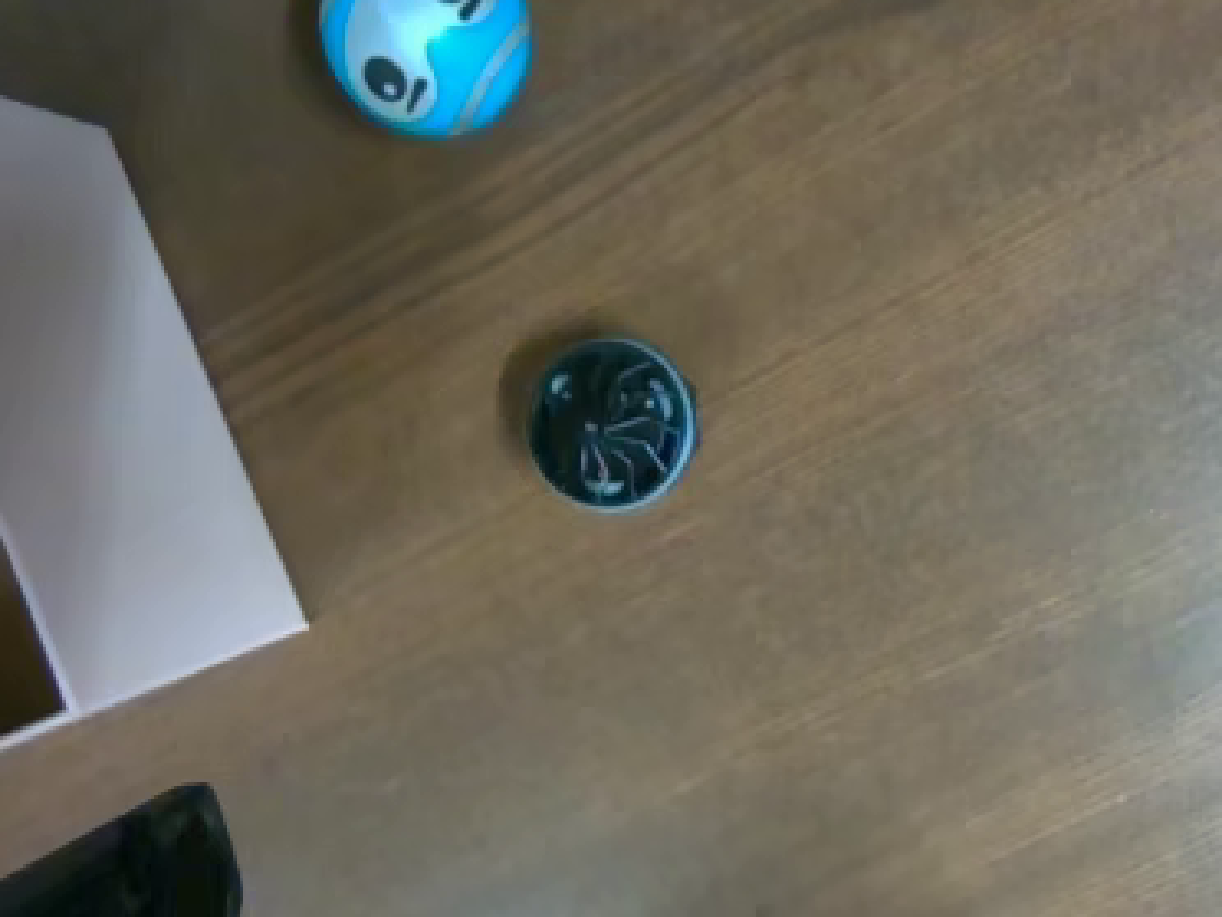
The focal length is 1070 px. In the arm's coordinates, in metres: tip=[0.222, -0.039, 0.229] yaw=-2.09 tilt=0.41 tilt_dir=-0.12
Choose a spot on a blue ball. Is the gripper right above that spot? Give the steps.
Blue ball: pixel (422, 14)
Going straight down, the gripper lands at: (879, 523)
Error right in the image ≈ -0.121 m
Error up in the image ≈ 0.143 m
Image right, in the arm's axes = (cos(yaw), sin(yaw)) = (cos(-2.09), sin(-2.09)) = (-0.496, -0.868)
Image up, in the arm's axes = (-sin(yaw), cos(yaw)) = (0.868, -0.496)
Move = error right * image right + error up * image up = -0.121 * (-0.496, -0.868) + 0.143 * (0.868, -0.496) = (0.184, 0.034) m
Goal = tip + move = (0.222, -0.039) + (0.184, 0.034) = (0.406, -0.005) m
Distance to move = sqrt(0.184^2 + 0.034^2) = 0.187 m
Lined up (within 0.02 m)? 0.187 >= 0.02, so no
